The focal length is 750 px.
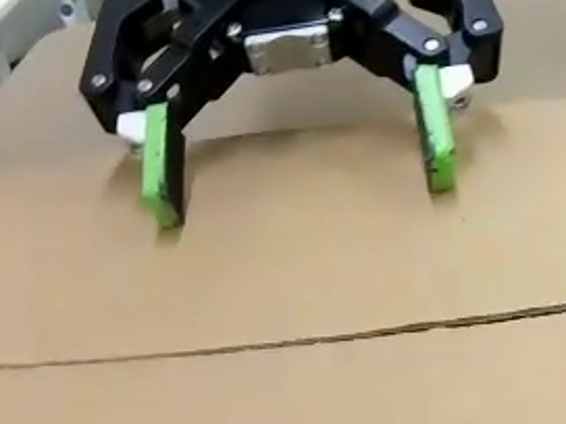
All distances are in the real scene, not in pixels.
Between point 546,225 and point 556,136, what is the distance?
0.179 ft

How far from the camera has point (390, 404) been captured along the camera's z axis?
177 millimetres

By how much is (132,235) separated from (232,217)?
0.035m

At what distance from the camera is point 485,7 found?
25.3 cm

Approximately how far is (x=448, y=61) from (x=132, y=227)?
0.123m

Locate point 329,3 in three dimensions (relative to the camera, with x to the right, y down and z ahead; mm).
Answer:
(17, -77, 271)

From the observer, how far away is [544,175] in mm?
242

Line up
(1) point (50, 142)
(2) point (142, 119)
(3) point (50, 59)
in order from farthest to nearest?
1. (3) point (50, 59)
2. (1) point (50, 142)
3. (2) point (142, 119)

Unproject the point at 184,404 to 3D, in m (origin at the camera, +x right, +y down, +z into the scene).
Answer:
(-0.026, 0.049, 0.188)

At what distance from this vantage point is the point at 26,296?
0.779ft

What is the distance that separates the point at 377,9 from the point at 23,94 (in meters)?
0.470

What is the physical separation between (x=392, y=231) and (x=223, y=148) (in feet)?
0.297

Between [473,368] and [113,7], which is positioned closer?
[473,368]

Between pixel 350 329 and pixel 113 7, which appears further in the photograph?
pixel 113 7

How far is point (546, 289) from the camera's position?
0.652 feet

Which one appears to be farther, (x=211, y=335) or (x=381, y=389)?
(x=211, y=335)

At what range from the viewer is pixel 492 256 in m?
0.214

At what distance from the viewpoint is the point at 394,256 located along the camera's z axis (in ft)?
0.731

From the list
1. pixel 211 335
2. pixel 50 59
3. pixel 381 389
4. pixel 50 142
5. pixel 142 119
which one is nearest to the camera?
pixel 381 389

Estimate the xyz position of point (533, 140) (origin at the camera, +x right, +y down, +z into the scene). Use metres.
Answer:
(0.090, -0.027, 0.262)

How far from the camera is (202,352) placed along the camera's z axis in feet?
0.669

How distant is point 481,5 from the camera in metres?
0.253

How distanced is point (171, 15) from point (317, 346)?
15.0 centimetres
